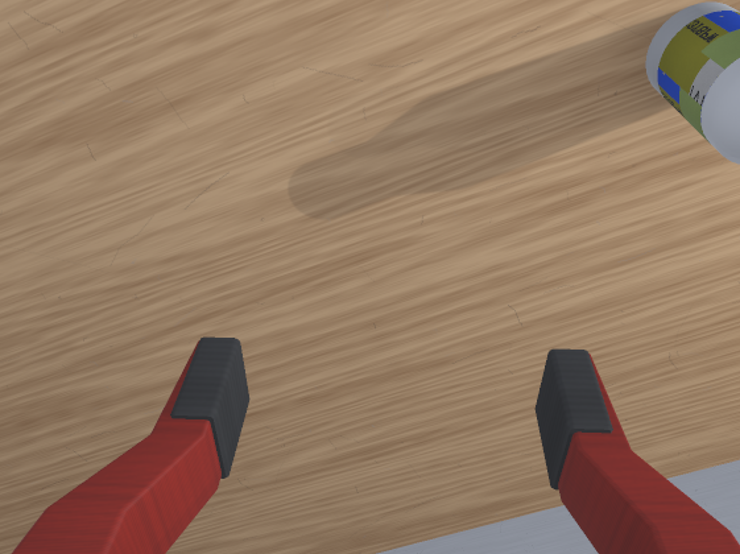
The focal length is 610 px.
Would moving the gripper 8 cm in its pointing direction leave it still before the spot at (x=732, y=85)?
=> Yes
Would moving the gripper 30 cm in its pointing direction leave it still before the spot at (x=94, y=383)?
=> No
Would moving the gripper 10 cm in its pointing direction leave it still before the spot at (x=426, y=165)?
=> Yes
